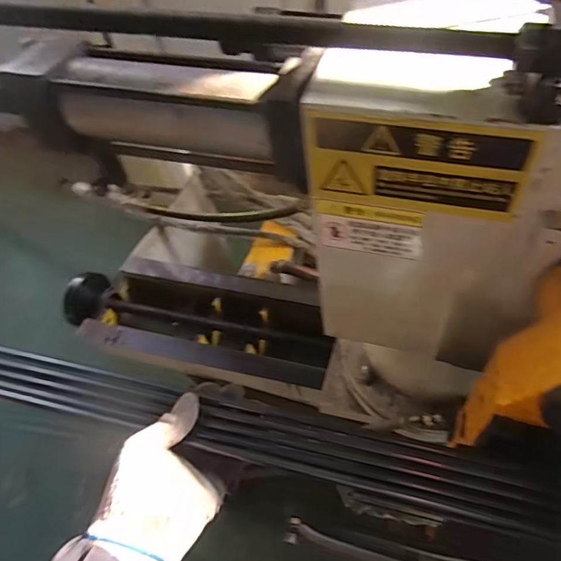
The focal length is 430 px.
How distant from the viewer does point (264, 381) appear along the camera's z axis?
108.4 centimetres

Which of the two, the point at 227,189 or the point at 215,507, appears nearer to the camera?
the point at 215,507

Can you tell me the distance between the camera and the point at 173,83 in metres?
0.488

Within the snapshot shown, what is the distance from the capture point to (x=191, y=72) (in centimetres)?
48.5

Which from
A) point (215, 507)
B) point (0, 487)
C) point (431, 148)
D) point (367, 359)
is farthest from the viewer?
point (0, 487)

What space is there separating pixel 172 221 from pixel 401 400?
90.1 cm

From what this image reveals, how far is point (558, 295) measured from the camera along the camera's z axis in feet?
1.216

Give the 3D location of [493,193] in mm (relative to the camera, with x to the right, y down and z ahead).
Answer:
(197, -80, 373)

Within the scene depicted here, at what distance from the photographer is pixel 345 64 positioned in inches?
15.84

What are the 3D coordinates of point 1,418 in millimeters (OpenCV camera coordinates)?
(-940, 472, 1623)

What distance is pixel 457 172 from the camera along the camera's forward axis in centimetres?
37.4

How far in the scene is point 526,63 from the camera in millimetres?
311

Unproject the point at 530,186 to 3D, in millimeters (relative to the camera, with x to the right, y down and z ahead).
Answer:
(223, -84, 357)

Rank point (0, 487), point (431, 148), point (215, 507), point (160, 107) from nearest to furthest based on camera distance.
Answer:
point (431, 148) < point (215, 507) < point (160, 107) < point (0, 487)

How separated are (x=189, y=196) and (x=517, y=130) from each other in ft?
4.000

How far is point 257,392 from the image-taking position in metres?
1.080

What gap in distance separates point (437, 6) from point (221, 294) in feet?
2.820

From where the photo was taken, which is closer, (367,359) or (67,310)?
(367,359)

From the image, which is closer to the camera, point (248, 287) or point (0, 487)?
point (248, 287)

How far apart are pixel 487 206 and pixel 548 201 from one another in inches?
2.07

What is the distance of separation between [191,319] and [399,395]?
2.024ft

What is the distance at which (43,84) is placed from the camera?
1.688ft

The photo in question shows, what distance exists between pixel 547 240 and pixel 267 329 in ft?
3.049
